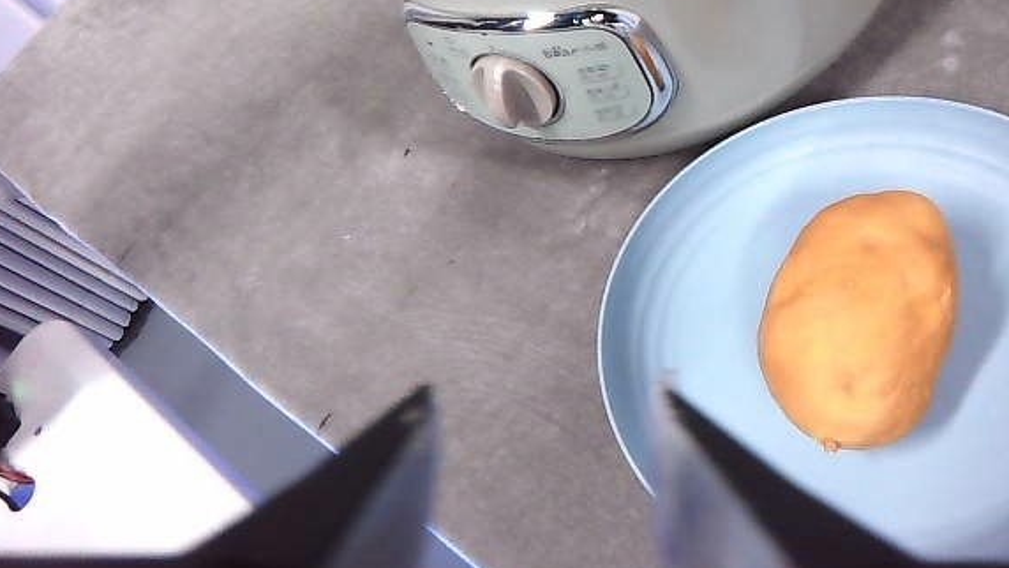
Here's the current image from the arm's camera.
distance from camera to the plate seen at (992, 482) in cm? 27.1 centimeters
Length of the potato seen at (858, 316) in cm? 9.1 centimeters
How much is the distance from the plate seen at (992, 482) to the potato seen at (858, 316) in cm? 7.7 centimeters
